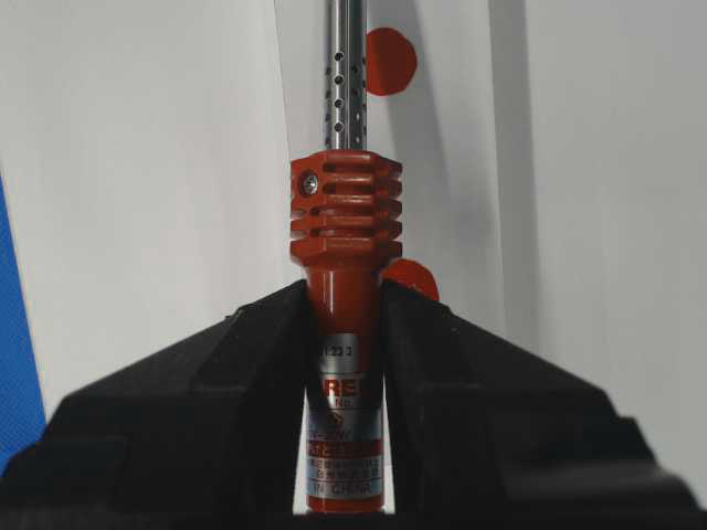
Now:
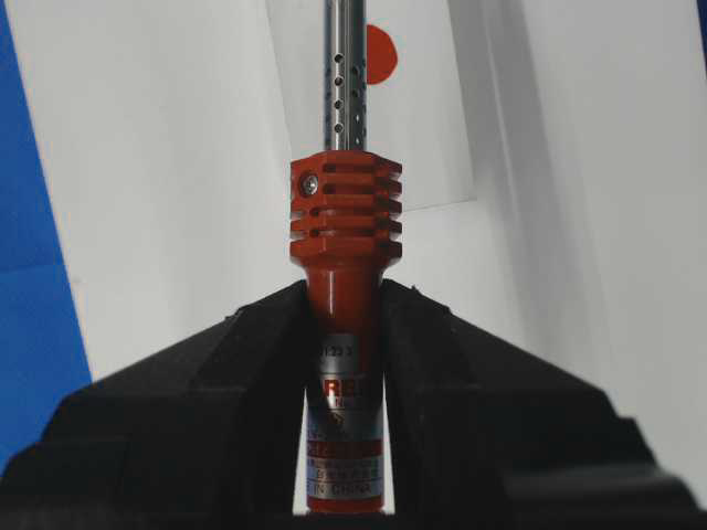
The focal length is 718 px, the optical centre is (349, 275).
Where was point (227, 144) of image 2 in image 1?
hidden
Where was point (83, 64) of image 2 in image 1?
[86, 252]
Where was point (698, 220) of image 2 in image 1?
out of view
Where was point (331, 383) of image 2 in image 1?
moved
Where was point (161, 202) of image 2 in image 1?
hidden
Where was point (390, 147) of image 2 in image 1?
hidden
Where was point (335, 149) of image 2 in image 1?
on the gripper
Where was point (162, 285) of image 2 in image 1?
hidden
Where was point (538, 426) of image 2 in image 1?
on the gripper
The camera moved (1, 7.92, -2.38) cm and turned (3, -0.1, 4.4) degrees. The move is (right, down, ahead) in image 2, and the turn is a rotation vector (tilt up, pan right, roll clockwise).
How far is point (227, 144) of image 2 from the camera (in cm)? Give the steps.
Same point in image 1: hidden, so can't triangulate
Estimated depth ≈ 23.7 cm
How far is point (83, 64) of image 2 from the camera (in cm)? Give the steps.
Same point in image 1: (86, 252)
Lens distortion: small
With the camera's turn undone = (86, 252) rotated by (-3, 0.1, -4.4) degrees = (88, 310)
Disparity in y = 310 - 64 = 246 px
Pixels from centre = 310 - 275 = 35 px
Depth = (focal length * move down - pixels from centre * move ahead) / disparity = (718 * 7.92 - 35 * (-2.38)) / 246 = (5686.56 - (-83.3)) / 246 = 5769.86 / 246 = 23.5 cm
